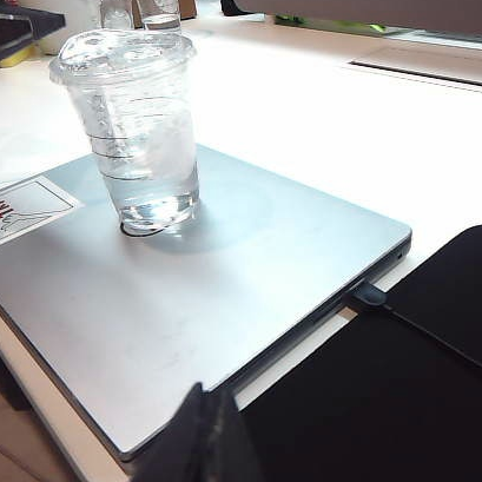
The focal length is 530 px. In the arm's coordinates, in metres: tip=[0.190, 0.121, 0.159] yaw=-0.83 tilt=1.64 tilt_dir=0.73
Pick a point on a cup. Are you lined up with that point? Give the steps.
Cup: at (133, 118)
Going straight down, the gripper lands: below the image
Error right in the image ~ -0.081 m
Error up in the image ~ 0.254 m
Image right, in the arm's axes = (cos(yaw), sin(yaw)) = (cos(-0.83), sin(-0.83)) = (0.675, -0.738)
Image up, in the arm's axes = (-sin(yaw), cos(yaw)) = (0.738, 0.675)
Move = error right * image right + error up * image up = -0.081 * (0.675, -0.738) + 0.254 * (0.738, 0.675) = (0.133, 0.231) m
Goal = tip + move = (0.190, 0.121) + (0.133, 0.231) = (0.323, 0.352) m
Distance to move = sqrt(0.133**2 + 0.231**2) = 0.267 m
Lined up (within 0.02 m)? 0.267 >= 0.02, so no
